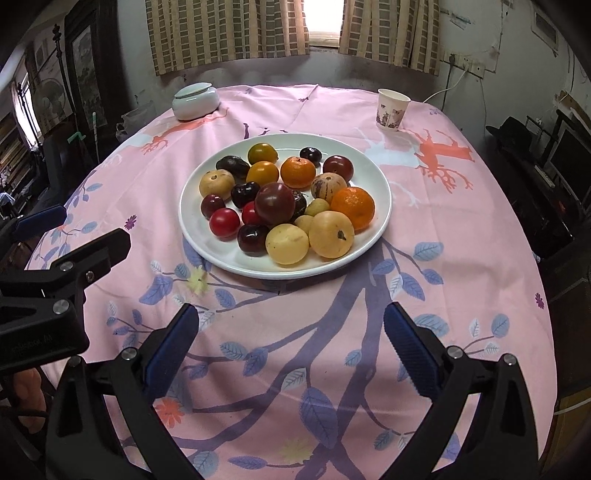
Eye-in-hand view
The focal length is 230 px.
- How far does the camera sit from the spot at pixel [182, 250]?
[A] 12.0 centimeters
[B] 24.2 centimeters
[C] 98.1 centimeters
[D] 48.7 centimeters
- B
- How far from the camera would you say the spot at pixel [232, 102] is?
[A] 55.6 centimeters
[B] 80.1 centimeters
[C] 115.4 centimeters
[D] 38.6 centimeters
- A
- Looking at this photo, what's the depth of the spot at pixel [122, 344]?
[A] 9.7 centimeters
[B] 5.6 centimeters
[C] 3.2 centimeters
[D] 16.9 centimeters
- D
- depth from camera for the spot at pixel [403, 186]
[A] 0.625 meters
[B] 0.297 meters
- B
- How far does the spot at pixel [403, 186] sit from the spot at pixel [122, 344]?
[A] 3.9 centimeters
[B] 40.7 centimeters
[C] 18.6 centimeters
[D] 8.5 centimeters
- B
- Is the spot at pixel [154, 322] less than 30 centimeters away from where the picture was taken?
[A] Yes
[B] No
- A
